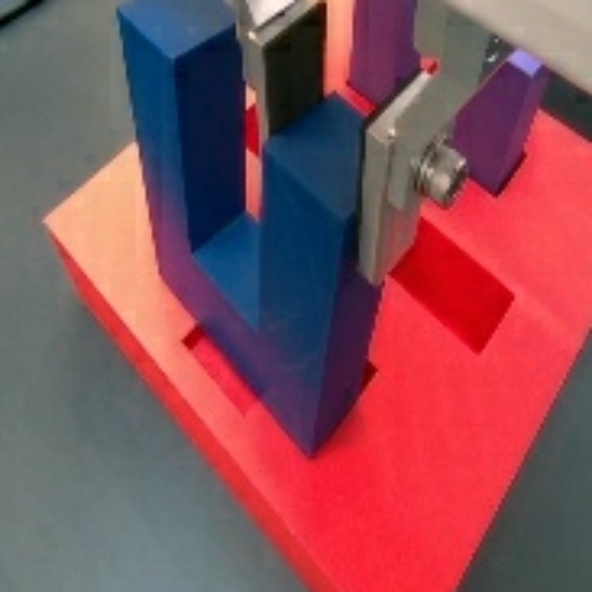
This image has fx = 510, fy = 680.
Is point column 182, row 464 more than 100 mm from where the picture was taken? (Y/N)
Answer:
Y.
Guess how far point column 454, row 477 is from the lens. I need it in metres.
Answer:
Approximately 0.198 m.
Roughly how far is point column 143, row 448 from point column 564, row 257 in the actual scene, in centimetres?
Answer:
Approximately 22.4 cm.
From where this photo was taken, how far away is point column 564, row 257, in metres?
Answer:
Approximately 0.244 m.
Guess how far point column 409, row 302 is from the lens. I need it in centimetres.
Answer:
Approximately 23.4 cm.
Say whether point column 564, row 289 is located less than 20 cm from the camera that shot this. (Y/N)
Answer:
N.
